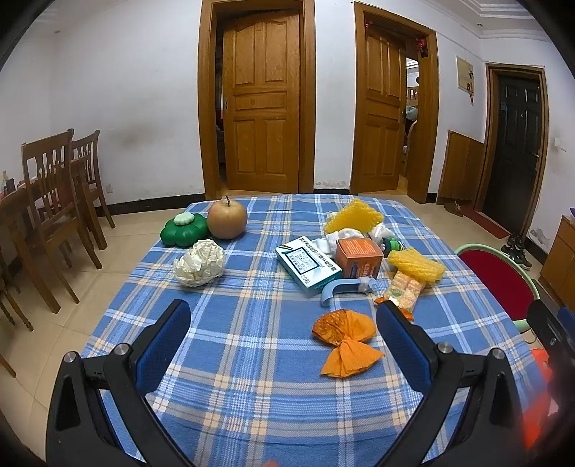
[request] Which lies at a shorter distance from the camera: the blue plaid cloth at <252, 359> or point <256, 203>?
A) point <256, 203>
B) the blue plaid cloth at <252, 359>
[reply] B
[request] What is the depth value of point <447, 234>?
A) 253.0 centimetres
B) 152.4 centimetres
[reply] B
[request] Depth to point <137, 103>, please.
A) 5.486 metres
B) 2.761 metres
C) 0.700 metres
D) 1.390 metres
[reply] D
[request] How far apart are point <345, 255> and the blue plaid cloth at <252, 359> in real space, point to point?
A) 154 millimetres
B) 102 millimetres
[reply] A
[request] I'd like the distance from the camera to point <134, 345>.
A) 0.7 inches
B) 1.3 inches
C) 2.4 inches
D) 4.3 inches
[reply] C
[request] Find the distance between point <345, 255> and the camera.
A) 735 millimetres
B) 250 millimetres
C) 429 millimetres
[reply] B
